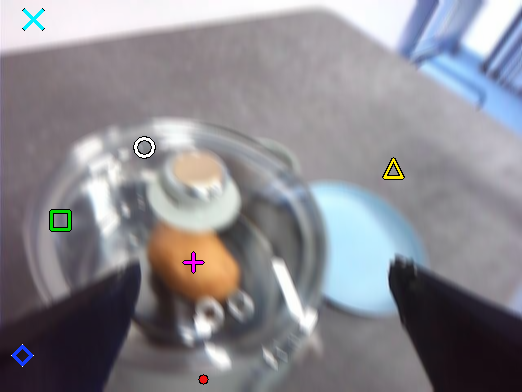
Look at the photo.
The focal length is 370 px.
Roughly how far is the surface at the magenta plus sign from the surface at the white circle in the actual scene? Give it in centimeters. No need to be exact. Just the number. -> 13
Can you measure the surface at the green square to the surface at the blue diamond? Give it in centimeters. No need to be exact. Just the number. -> 26
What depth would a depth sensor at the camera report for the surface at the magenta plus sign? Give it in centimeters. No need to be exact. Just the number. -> 33
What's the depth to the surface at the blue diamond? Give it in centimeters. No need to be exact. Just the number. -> 8
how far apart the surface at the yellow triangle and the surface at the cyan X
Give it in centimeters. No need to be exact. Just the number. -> 66
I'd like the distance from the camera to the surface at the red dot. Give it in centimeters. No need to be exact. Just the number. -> 27
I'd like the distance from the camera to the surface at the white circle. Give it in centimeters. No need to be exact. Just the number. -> 37
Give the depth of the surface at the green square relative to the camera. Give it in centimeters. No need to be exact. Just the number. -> 31
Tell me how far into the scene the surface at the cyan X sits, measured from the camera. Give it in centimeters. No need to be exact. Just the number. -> 62
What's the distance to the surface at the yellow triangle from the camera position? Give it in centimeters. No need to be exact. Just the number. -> 65
